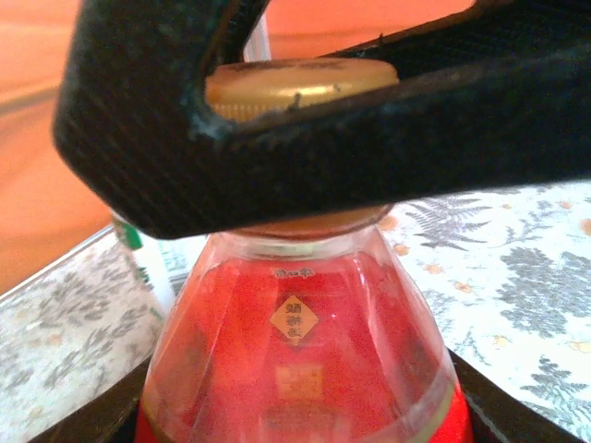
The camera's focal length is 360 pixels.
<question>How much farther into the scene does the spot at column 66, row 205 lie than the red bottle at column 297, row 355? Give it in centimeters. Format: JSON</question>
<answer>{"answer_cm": 42.5}</answer>
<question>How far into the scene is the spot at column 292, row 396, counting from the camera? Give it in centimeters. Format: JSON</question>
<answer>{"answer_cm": 6.2}</answer>
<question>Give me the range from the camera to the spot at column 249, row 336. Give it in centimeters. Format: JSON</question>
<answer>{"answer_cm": 6.5}</answer>
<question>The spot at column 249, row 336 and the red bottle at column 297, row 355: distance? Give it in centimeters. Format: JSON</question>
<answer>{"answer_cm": 0.9}</answer>
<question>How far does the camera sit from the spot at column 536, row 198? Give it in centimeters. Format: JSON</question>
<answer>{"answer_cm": 45.1}</answer>
